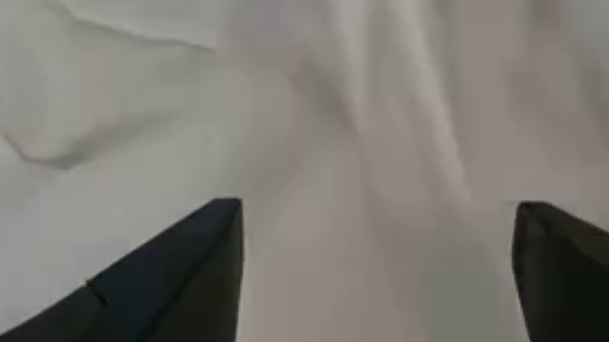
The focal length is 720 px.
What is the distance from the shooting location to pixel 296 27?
0.790 feet

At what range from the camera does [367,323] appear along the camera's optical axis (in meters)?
0.22

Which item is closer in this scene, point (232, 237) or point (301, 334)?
point (232, 237)

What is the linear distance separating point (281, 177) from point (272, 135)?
0.01 meters

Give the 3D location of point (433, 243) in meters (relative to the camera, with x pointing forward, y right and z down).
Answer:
(0.217, 0.038, 0.021)

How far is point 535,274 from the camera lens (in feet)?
0.32

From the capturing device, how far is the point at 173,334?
0.07 metres

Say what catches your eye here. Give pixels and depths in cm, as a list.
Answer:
- white garment (133,38): 25.4 cm

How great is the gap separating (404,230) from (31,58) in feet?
0.47

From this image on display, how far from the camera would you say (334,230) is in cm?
22.2

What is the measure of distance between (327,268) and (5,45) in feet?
0.45

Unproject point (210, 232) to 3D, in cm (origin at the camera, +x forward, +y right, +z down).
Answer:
(9.1, -1.2, 0.8)

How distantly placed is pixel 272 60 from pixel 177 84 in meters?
0.03

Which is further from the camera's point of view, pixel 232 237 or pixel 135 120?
pixel 135 120

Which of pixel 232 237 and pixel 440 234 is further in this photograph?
pixel 440 234

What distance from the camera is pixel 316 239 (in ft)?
0.73

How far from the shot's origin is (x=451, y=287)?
217mm

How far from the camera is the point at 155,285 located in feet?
0.25
